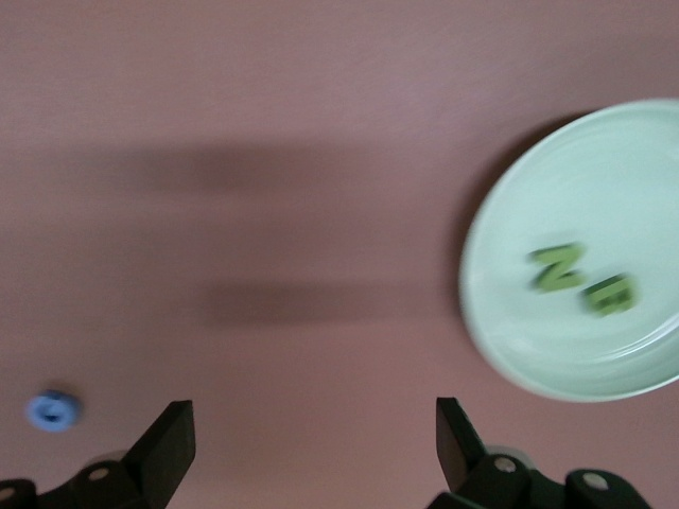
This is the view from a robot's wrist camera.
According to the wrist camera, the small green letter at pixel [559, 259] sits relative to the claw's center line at forty-five millimetres up.
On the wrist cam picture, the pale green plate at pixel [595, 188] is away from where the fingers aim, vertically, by ninety-one millimetres up.
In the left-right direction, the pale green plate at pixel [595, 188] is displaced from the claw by one hundred seventy-five millimetres right.
